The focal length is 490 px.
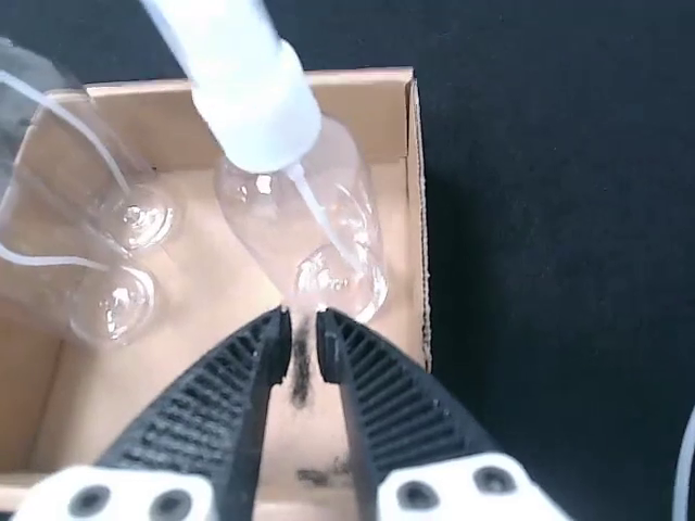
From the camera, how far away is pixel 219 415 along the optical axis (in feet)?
0.308

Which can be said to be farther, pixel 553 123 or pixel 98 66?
pixel 98 66

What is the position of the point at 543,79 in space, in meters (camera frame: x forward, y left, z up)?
(0.236, -0.096, 0.084)

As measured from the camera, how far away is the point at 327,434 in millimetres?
187

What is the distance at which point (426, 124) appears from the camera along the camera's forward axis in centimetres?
23.7

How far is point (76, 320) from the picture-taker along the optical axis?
213mm

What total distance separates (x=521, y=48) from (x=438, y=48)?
4.1 cm

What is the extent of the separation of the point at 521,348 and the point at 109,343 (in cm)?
17.0

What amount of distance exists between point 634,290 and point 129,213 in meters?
0.218

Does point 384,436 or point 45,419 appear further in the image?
point 45,419

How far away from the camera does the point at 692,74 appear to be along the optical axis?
0.735ft

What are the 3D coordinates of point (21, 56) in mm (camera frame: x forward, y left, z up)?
(158, 103, 64)

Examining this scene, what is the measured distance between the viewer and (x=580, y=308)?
7.49 inches

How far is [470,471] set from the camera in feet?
0.259

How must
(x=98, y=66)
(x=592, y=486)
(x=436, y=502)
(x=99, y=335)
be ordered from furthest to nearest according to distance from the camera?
(x=98, y=66) → (x=99, y=335) → (x=592, y=486) → (x=436, y=502)

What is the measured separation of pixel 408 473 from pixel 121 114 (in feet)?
0.639

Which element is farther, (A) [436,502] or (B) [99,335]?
(B) [99,335]

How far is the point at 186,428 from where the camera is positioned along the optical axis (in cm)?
9.0

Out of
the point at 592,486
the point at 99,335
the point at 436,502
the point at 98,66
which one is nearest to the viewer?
the point at 436,502

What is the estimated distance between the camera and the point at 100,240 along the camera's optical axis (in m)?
0.217

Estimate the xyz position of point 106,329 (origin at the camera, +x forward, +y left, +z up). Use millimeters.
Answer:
(214, 101, -32)

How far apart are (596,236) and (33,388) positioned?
0.234m
